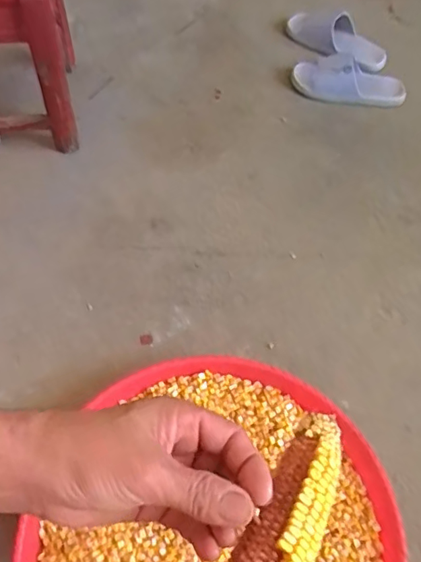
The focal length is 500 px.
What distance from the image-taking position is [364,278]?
0.876 m

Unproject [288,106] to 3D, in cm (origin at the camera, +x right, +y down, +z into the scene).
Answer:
(17.0, -37.9, 110.4)

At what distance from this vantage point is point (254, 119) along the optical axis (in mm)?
1058

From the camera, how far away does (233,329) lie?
81.8 cm

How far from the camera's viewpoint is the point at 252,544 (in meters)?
0.266

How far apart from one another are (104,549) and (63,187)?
23.99 inches

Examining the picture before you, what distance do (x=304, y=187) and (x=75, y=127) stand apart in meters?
0.455

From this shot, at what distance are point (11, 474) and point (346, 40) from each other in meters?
1.245

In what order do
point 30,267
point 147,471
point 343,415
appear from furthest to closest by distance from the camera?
point 30,267 > point 343,415 > point 147,471

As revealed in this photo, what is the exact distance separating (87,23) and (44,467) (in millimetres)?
1260

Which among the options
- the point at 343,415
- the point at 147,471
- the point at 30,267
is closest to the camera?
the point at 147,471

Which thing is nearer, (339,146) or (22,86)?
(339,146)

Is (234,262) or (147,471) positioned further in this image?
(234,262)

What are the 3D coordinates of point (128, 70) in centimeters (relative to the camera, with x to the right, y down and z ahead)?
(-18.7, -47.8, 116.2)

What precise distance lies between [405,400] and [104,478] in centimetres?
62.6

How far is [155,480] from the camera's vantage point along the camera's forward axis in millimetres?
250

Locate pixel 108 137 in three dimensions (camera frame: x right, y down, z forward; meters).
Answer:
(-0.204, -0.287, 1.024)

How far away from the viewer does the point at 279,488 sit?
0.286 m

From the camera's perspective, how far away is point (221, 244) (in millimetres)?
889

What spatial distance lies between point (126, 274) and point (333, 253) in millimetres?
362

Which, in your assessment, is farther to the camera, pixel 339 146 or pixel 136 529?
pixel 339 146

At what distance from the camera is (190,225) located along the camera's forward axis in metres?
0.912

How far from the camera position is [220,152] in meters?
0.994
